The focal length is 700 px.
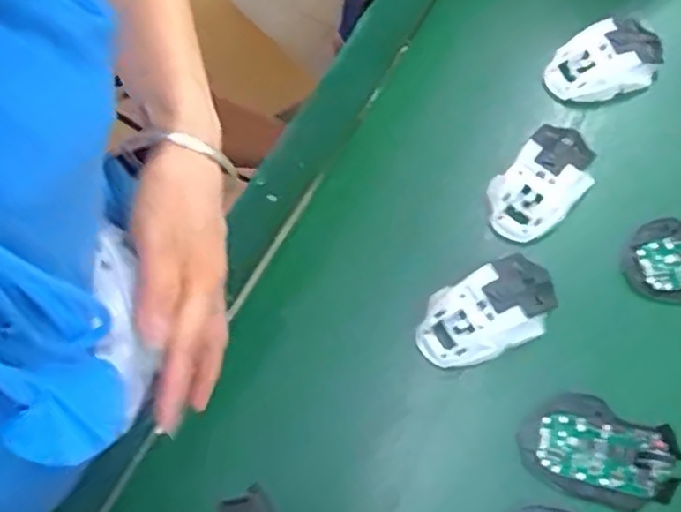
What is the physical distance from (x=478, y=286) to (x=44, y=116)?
1.198 ft

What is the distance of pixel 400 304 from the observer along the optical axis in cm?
67.4

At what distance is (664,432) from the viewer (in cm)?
50.7

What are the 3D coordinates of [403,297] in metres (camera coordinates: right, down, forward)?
(0.063, 0.040, 0.676)

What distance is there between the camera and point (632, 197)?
0.649 m

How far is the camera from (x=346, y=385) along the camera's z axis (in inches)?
25.50

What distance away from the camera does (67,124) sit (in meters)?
0.255

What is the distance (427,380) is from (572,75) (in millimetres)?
314

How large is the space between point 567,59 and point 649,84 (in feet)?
0.281

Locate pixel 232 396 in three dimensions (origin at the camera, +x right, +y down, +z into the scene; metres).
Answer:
(-0.090, 0.120, 0.622)

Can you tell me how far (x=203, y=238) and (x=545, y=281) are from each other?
294mm

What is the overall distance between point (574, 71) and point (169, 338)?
0.451m

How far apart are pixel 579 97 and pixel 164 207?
41.8 centimetres

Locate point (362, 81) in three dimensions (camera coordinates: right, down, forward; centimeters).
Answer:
(2.4, -16.5, 65.8)

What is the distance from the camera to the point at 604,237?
2.164 feet

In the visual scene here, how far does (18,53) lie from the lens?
230 mm

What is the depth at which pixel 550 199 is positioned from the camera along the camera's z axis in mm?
574

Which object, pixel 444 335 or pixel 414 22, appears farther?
pixel 414 22

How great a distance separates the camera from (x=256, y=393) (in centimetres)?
62.8
